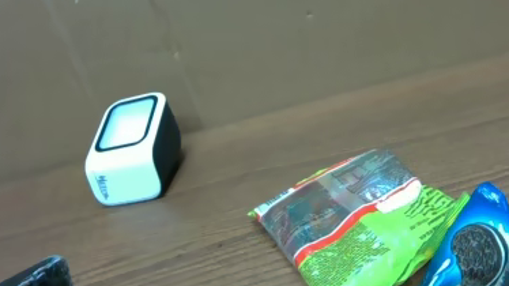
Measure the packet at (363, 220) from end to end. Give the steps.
Physical span ≈ 12.0 cm
Edges: (297, 268), (419, 181)
Span in the image = √((419 − 297)² + (268 − 181)²) = 150 px
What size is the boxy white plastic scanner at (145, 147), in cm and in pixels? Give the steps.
Physical span ≈ 11.3 cm
Edges: (87, 159), (180, 140)
Span in the image = √((180 − 87)² + (159 − 140)²) = 95 px
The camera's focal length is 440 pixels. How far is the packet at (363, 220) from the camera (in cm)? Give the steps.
Depth = focal length × physical span / span in the image = 440 × 12.0 / 150 = 35.2 cm
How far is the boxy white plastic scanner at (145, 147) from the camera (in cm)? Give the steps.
Depth = focal length × physical span / span in the image = 440 × 11.3 / 95 = 52.3 cm
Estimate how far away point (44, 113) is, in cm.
65.8
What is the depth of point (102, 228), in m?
0.49
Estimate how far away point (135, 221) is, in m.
0.48
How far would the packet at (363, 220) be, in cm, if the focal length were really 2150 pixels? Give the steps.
Depth = focal length × physical span / span in the image = 2150 × 12.0 / 150 = 172.0 cm
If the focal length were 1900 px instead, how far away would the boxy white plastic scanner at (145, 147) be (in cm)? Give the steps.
Depth = focal length × physical span / span in the image = 1900 × 11.3 / 95 = 226.0 cm
